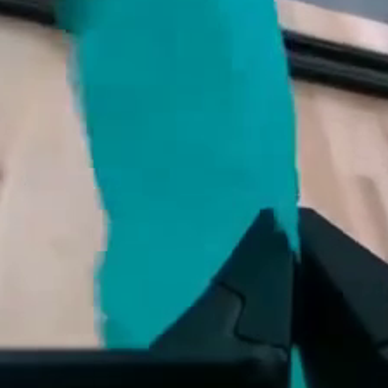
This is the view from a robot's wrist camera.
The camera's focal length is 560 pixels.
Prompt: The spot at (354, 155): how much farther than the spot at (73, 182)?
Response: 4.5 in

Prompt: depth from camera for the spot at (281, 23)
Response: 28.0 in

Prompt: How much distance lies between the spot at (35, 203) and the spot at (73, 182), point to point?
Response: 1.4 in

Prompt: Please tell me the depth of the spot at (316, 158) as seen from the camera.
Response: 22.0 in

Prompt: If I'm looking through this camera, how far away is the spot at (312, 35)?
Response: 27.9 in

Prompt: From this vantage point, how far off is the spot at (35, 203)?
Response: 17.3 in

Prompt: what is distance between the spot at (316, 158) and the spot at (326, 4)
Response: 83.5 in

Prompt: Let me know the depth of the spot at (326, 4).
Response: 96.5 in

